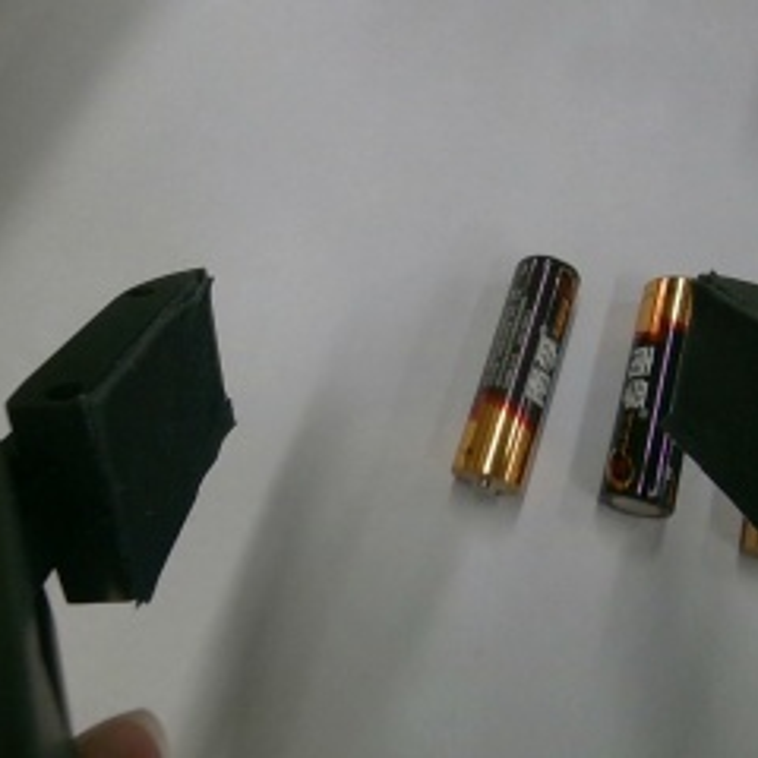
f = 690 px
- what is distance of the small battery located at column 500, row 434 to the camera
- 13.2 centimetres.
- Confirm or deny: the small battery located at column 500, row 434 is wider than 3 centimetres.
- No.
